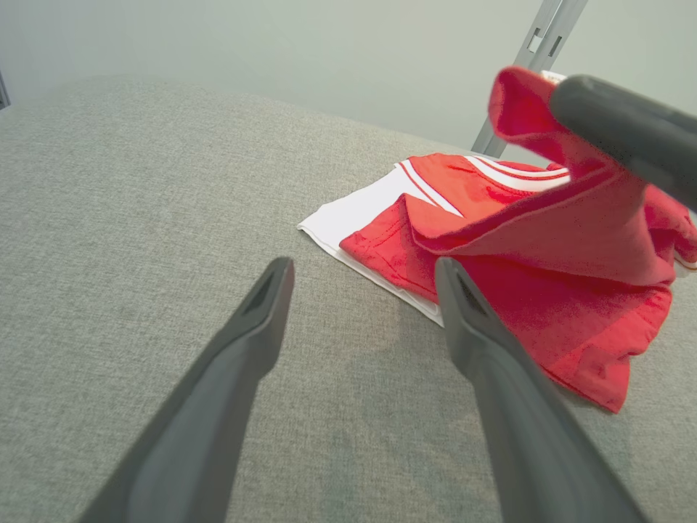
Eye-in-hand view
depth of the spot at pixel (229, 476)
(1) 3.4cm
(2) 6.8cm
2
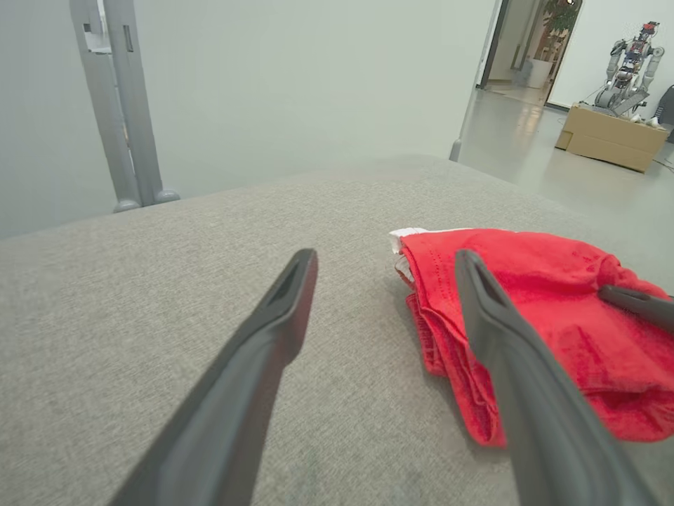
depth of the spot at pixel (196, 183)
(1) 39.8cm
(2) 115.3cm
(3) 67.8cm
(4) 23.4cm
3
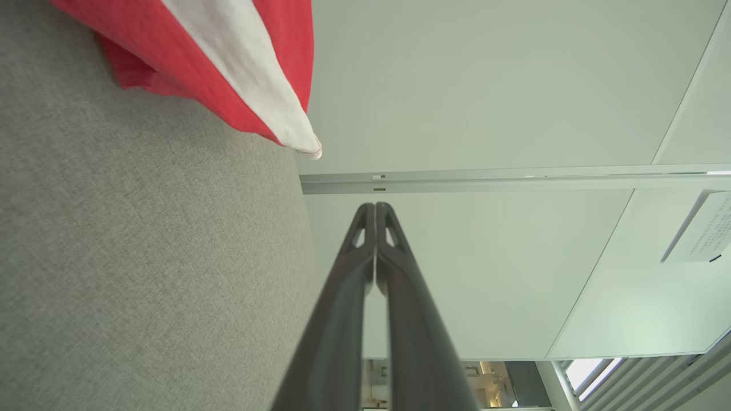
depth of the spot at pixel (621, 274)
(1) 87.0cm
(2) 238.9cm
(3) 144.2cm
1
